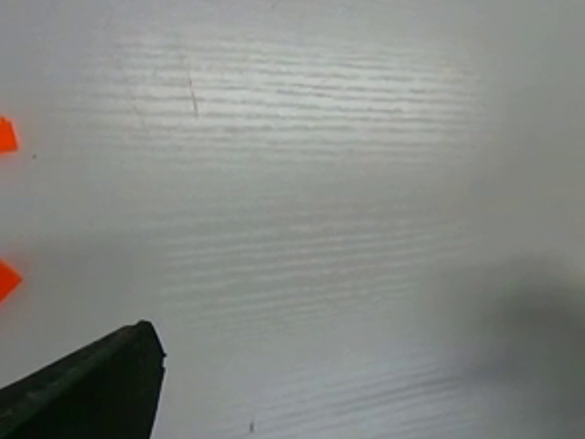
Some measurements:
(1) Can you tell how far the spot at x=530, y=374 is from the camera? Tell me briefly.
Solution: The spot at x=530, y=374 appears at a camera distance of 37.5 cm.
(2) Can you tell how far the spot at x=578, y=38 is from the camera? Tell me briefly.
Solution: The spot at x=578, y=38 appears at a camera distance of 36.3 cm.
(3) Can you tell how far the spot at x=232, y=66 is from the camera? Tell me briefly.
Solution: The spot at x=232, y=66 appears at a camera distance of 30.2 cm.
(4) Can you tell how far the spot at x=576, y=208 is from the camera? Tell me briefly.
Solution: The spot at x=576, y=208 appears at a camera distance of 37.5 cm.
(5) Can you tell how far the spot at x=578, y=22 is from the camera? Tell me briefly.
Solution: The spot at x=578, y=22 appears at a camera distance of 36.2 cm.
(6) Can you tell how far the spot at x=416, y=46 is from the camera? Tell me briefly.
Solution: The spot at x=416, y=46 appears at a camera distance of 33.0 cm.
(7) What's the camera depth reading for the spot at x=300, y=254? Tell me briefly.
Solution: The estimated depth of the spot at x=300, y=254 from the camera is 32.1 cm.
(8) how far is it the spot at x=530, y=374 to the spot at x=578, y=22
Tell me briefly.
Solution: Taking depth into account, the spot at x=530, y=374 and the spot at x=578, y=22 are 17.3 cm apart.
